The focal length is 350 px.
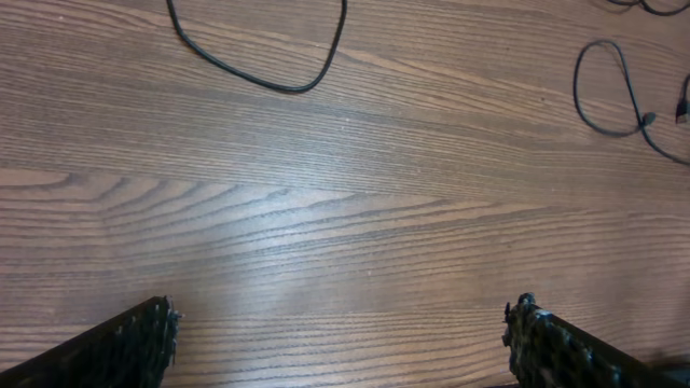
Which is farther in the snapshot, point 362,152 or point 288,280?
point 362,152

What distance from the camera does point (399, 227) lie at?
37.6 centimetres

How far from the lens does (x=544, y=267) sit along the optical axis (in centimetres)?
42.9

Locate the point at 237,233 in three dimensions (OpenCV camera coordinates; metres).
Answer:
(-0.100, 0.036, 0.324)

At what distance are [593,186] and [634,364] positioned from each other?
19.88 inches

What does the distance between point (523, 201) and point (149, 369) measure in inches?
17.42

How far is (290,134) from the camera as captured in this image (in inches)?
13.96

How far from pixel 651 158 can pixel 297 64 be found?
54.4cm

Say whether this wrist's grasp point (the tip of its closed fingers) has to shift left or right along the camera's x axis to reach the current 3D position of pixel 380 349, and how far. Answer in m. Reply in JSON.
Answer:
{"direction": "right", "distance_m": 0.035}

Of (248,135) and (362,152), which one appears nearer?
(248,135)

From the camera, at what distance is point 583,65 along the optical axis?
1.671ft

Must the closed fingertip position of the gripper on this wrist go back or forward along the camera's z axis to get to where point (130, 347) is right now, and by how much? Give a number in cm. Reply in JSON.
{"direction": "back", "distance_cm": 1.8}

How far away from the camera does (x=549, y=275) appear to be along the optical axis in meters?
0.429

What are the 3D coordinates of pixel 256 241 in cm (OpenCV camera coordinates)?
(-8.4, 4.4, 32.8)

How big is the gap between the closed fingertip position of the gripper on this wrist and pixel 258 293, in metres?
0.247

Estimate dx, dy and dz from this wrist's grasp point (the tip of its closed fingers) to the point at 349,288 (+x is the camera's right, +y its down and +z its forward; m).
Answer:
(0.005, 0.060, 0.254)

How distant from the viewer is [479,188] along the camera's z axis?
0.417 meters

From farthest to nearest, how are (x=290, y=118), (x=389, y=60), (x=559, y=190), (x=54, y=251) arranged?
(x=559, y=190) > (x=389, y=60) > (x=290, y=118) > (x=54, y=251)

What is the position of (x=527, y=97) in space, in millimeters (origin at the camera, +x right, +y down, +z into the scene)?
(242, -129, 464)

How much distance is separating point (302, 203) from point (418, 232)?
132 millimetres

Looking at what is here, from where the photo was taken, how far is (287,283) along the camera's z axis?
33.1 centimetres

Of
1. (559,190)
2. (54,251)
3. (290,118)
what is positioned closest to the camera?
(54,251)

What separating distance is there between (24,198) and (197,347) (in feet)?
0.603

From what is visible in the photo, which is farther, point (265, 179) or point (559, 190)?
point (559, 190)

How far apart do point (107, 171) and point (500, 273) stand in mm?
417

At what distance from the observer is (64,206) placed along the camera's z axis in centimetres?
28.5

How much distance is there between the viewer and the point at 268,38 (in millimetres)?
363
